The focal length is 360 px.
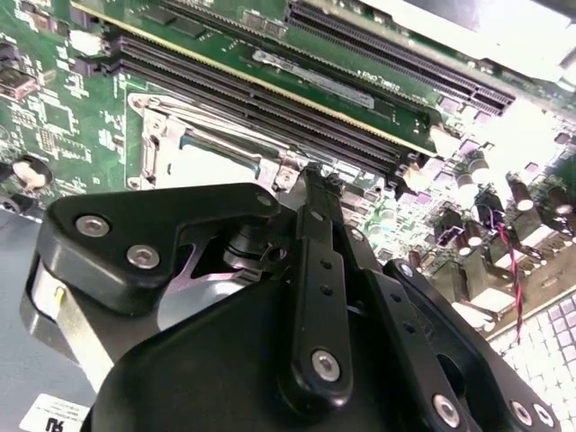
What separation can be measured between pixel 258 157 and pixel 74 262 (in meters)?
0.12

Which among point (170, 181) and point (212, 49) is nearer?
point (212, 49)

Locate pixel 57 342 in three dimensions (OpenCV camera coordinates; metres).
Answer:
(-0.051, 0.028, 0.078)

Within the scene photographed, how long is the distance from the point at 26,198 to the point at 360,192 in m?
0.23

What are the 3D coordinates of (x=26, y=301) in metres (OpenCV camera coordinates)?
(-0.058, 0.019, 0.078)

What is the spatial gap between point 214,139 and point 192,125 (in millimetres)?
13

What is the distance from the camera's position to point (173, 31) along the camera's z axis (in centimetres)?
12.3

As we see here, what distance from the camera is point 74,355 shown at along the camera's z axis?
0.247 ft

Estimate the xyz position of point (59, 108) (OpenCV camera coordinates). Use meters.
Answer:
(-0.120, -0.056, 0.186)

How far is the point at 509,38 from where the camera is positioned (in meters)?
0.07

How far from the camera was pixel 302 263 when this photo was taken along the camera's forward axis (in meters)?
0.09

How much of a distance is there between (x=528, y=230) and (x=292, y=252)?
12.4cm

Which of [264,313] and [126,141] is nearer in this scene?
[264,313]

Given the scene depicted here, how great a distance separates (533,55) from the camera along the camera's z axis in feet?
0.22

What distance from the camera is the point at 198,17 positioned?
0.14m

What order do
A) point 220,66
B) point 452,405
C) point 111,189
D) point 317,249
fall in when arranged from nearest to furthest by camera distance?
point 452,405
point 317,249
point 220,66
point 111,189

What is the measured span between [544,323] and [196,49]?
18.4 cm

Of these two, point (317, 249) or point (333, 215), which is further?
point (333, 215)

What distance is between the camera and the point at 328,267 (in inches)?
3.63

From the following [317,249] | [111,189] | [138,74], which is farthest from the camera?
[111,189]

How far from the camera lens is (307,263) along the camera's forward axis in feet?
0.29

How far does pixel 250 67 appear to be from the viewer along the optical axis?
123 millimetres

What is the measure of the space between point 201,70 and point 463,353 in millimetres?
141
